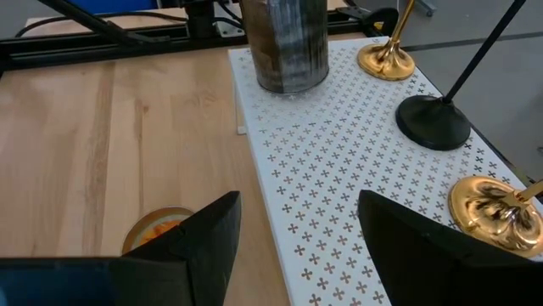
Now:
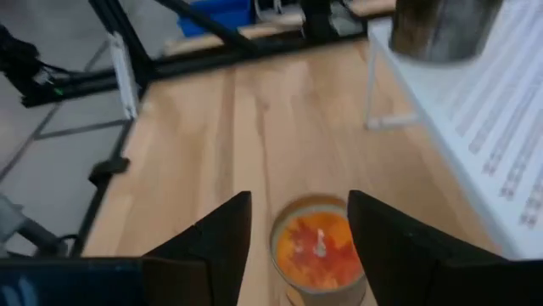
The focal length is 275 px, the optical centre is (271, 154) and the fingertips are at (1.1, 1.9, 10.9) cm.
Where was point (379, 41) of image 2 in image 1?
[235, 68]
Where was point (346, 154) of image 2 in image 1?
[218, 159]
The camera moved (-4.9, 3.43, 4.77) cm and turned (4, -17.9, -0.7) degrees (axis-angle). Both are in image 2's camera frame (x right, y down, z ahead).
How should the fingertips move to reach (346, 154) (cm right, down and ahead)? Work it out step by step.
Match in image 1: (218, 159)
Lens distortion: small
With the camera's turn undone = (218, 159) rotated by (-4, 17.9, 0.7) degrees = (305, 178)
Shift in x = 305 − 346 = -41 px
Pixels from centre = 305 − 271 = 34 px
Depth = (focal length × move right − pixels from centre × move ahead) ÷ shift = (275 × (-4.9) − 34 × 4.77) ÷ (-41) = (-1347.5 − 162.18) ÷ (-41) = -1509.68 ÷ (-41) = 36.8 cm
Right of the camera = (x − centre x) × depth ÷ focal length = (346 − 271) × 36.8 ÷ 275 = 10.0 cm
Down from the camera = (y − centre y) × depth ÷ focal length = (154 − 154) × 36.8 ÷ 275 = 0.0 cm
From the fingertips = (right, down, depth) − fingertips = (10.0, 0.0, 36.8) − (1.1, 1.9, 10.9) = (8.9, -1.9, 25.9) cm
Between the fingers? no
